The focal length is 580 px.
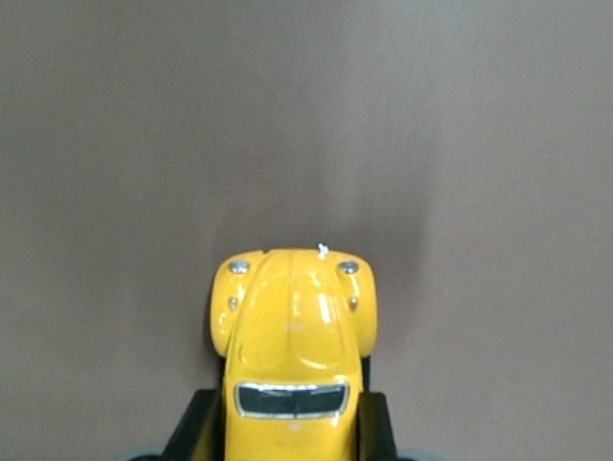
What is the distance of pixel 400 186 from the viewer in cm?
18.1

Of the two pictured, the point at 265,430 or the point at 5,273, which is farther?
the point at 5,273

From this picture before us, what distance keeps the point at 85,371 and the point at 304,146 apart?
3.82 inches

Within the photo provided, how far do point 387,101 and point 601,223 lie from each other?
8.1 cm

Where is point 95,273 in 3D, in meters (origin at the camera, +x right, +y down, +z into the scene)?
(-0.065, 0.013, 0.179)

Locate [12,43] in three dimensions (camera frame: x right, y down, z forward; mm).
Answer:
(-90, -57, 176)

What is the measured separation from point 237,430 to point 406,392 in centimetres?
6.2

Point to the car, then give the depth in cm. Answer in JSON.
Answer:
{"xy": [292, 406], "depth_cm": 14.5}

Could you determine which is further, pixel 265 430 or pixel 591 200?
pixel 591 200

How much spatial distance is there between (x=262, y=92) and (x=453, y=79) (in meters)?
0.06

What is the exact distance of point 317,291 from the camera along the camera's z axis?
0.16m

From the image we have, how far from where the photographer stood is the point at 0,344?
17.9 centimetres

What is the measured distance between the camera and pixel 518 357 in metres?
0.18

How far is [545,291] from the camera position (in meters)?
0.18

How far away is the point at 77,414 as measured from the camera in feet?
0.59

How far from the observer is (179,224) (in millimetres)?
179

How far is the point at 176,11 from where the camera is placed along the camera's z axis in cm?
17.8
